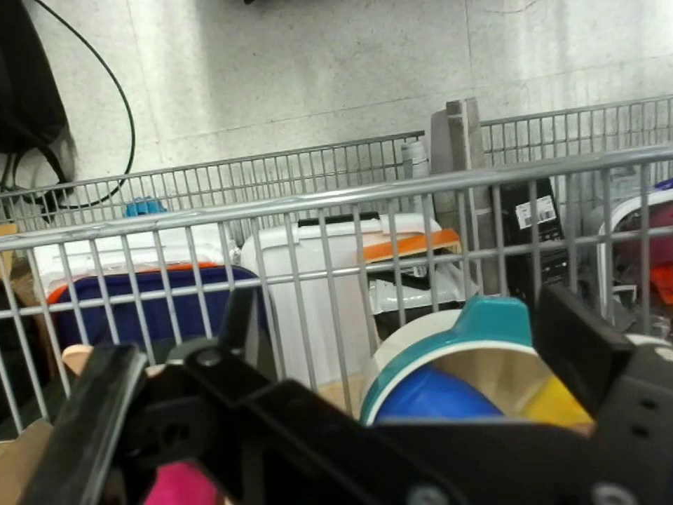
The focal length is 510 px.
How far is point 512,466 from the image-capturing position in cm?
9.1

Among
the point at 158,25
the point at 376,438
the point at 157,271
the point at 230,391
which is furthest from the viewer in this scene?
the point at 158,25

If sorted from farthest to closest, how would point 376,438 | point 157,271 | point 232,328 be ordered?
1. point 157,271
2. point 232,328
3. point 376,438

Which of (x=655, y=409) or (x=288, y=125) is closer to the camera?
(x=655, y=409)

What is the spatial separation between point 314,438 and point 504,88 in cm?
100.0

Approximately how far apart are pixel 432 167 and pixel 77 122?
687 mm

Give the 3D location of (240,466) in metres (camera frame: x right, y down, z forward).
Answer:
(-0.021, 0.046, 0.110)

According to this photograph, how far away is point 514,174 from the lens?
11.34 inches

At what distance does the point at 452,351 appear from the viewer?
251 mm

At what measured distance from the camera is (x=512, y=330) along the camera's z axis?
0.26 metres

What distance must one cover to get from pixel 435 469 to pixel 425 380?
0.18 metres

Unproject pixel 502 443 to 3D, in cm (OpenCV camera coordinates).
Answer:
(3.0, 3.5, 9.6)

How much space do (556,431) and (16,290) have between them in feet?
2.51

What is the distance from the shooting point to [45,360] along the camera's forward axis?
25.65 inches

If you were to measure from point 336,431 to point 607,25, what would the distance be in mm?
1084

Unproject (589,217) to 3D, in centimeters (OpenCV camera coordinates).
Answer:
(40.9, -5.8, 86.3)

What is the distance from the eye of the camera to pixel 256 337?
0.437ft

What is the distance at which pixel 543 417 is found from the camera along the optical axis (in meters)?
0.26

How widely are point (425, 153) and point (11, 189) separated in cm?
79.2

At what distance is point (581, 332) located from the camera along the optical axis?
0.14 metres

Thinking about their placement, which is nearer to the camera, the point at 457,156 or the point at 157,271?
the point at 157,271

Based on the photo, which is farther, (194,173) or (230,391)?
(194,173)

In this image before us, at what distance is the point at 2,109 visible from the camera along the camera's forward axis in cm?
77.3
